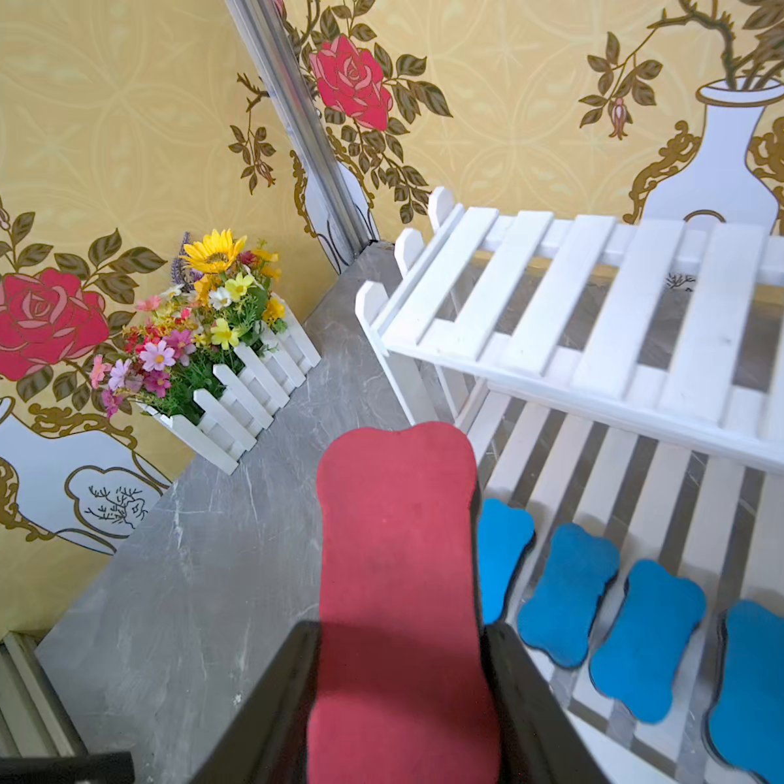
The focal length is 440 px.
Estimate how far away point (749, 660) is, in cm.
20.7
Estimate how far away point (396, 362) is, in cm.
24.0
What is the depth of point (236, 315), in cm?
50.0
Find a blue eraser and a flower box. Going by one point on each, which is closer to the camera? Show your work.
Blue eraser: pixel (636, 662), depth ≈ 21.8 cm
Flower box: pixel (240, 412), depth ≈ 56.9 cm
Comparison: 21.8 < 56.9
Answer: blue eraser
